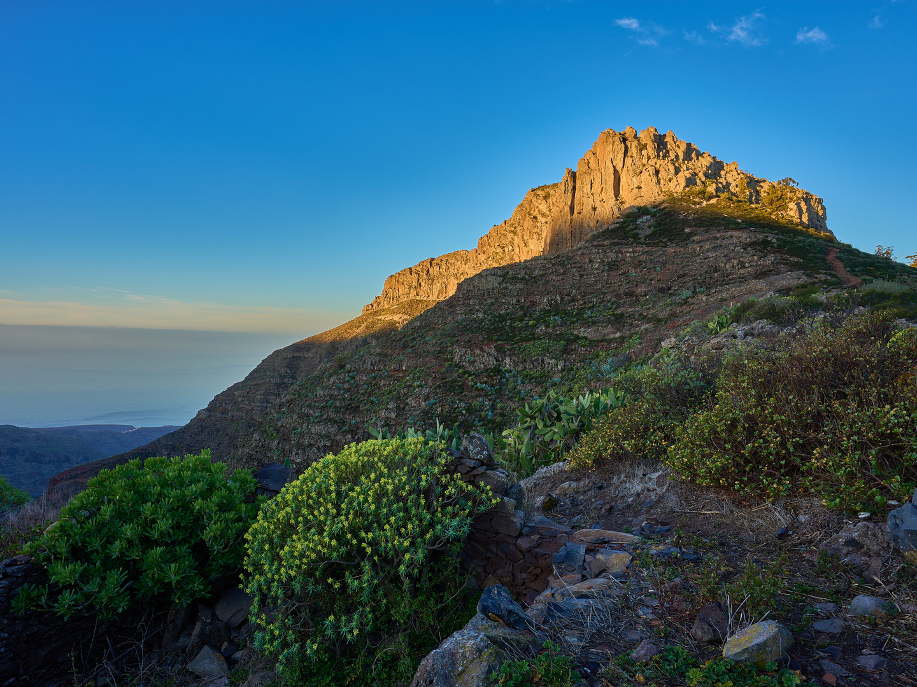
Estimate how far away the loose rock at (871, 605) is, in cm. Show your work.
Edges: (851, 603), (898, 610)
Real span ≈ 27.7 cm
Span in pixels = √((898 - 851)² + (610 - 603)²) = 48 px
Focal length ≈ 430 px
Depth = focal length × real span / span in pixels = 430 × 27.7 / 48 = 248.1 cm
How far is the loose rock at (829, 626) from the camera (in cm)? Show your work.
Edges: (813, 623), (847, 628)
Real span ≈ 19.0 cm
Span in pixels = √((847 - 813)² + (628 - 623)²) = 34 px
Depth = focal length × real span / span in pixels = 430 × 19.0 / 34 = 240.3 cm
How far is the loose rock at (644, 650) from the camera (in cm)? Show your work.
Edges: (653, 642), (635, 662)
Real span ≈ 14.3 cm
Span in pixels = √((653 - 635)² + (662 - 642)²) = 27 px
Depth = focal length × real span / span in pixels = 430 × 14.3 / 27 = 227.7 cm
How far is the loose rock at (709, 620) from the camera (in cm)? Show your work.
Edges: (709, 603), (709, 643)
Real span ≈ 22.2 cm
Span in pixels = 643 - 603 = 40 px
Depth = focal length × real span / span in pixels = 430 × 22.2 / 40 = 238.7 cm
